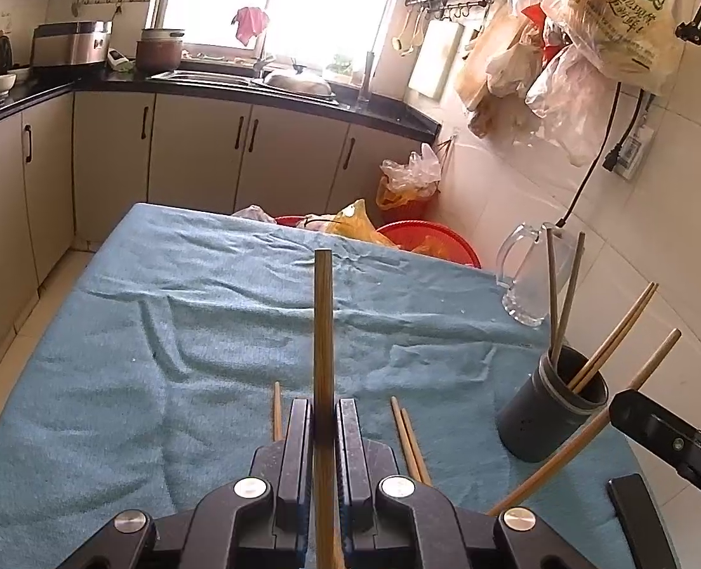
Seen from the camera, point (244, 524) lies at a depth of 7 centimetres.
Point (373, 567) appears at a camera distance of 6 centimetres.
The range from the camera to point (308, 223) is 95 centimetres.
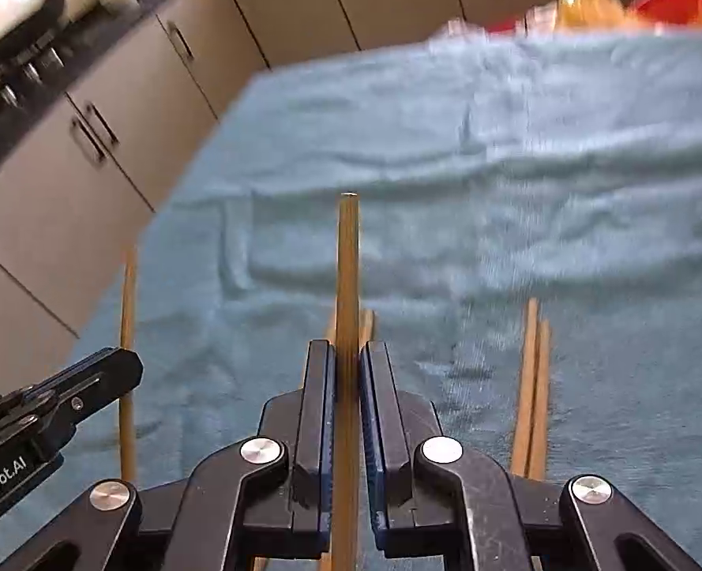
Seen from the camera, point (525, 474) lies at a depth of 20 centimetres.
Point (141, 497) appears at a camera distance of 7 centimetres.
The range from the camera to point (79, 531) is 6 centimetres.
